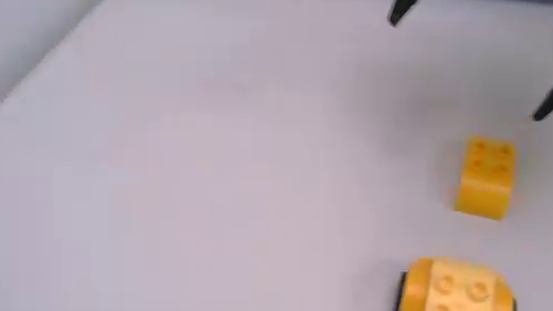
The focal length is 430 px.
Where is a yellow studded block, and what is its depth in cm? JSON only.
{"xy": [486, 188], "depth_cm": 27.0}
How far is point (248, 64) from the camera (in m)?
0.383
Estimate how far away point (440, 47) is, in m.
0.385
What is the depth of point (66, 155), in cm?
33.1
